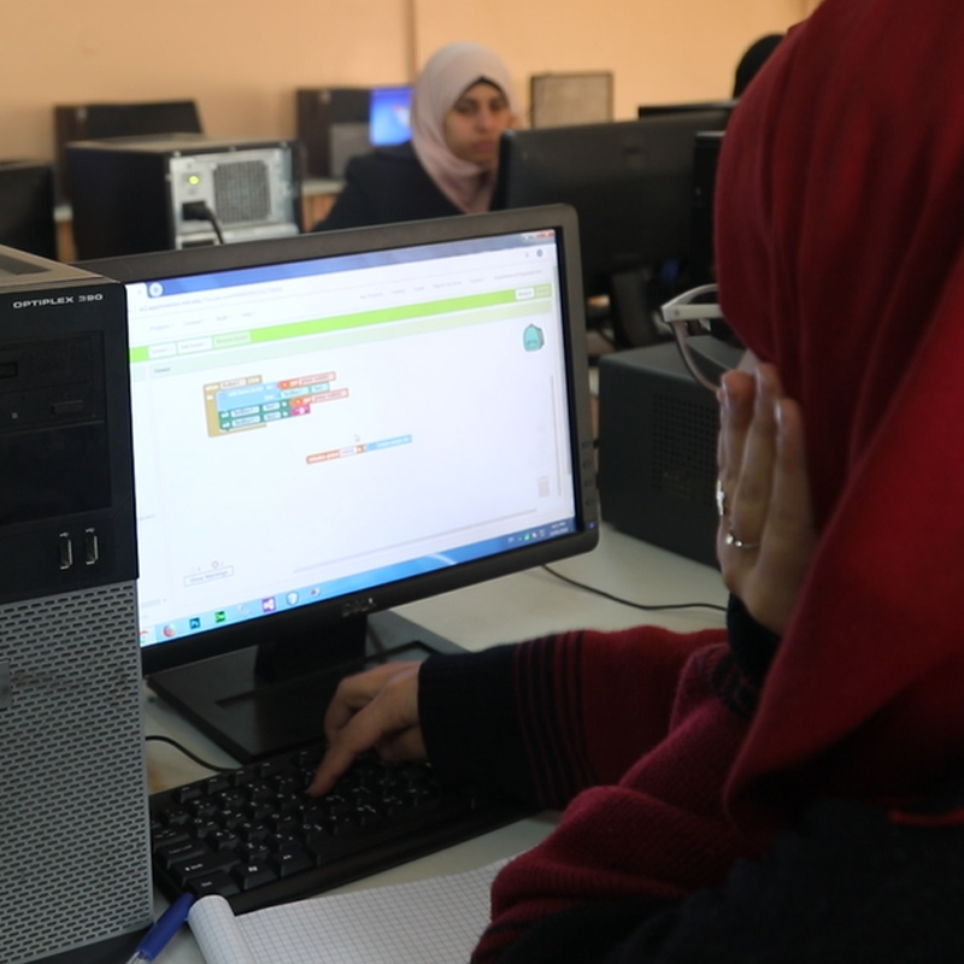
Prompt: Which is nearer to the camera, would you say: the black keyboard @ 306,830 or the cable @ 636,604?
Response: The black keyboard.

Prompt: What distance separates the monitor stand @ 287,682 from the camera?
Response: 1.99 metres.

